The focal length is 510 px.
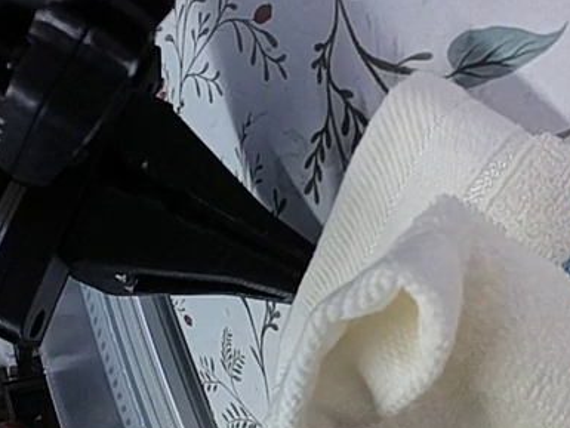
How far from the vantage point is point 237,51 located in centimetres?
19.3

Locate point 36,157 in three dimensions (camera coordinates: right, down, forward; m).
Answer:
(-0.035, -0.008, 0.066)

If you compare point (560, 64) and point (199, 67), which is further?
point (199, 67)

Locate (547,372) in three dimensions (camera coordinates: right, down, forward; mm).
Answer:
(48, 29, 81)

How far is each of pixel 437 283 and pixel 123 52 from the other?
57 mm

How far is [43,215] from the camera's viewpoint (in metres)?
0.115

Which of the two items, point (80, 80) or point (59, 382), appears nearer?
point (80, 80)

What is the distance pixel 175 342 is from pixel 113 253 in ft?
0.622

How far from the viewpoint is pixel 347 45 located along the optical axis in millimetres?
147

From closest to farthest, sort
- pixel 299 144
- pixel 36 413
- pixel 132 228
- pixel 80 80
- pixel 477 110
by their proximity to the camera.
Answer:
pixel 80 80
pixel 477 110
pixel 132 228
pixel 299 144
pixel 36 413

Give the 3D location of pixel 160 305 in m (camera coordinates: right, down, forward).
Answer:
(-0.077, 0.057, 0.305)

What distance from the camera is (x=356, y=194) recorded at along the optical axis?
12.1 cm

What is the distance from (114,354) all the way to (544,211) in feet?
1.125

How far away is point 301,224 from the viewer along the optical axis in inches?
6.84

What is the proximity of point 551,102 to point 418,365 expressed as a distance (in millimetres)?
64

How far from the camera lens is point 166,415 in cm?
30.2

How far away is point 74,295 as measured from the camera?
45.3cm

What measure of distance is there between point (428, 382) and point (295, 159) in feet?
0.336

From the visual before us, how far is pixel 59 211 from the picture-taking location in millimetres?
116

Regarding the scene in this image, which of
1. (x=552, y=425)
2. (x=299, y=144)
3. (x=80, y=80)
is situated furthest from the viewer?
(x=299, y=144)

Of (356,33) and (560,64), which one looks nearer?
(560,64)

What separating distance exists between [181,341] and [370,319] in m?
0.233

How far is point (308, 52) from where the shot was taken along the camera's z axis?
0.161m
